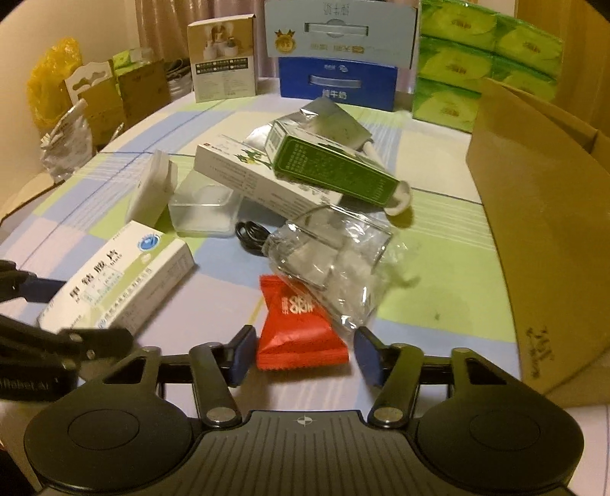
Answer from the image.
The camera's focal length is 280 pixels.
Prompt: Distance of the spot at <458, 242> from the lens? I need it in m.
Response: 0.231

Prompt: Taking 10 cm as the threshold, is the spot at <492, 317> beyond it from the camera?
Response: Yes.

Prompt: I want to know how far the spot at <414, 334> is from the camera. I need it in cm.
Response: 17.3

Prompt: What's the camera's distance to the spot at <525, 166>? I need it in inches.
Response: 6.4

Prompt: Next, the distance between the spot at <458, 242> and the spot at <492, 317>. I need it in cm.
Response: 8.1

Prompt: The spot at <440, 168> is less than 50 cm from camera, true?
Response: Yes.

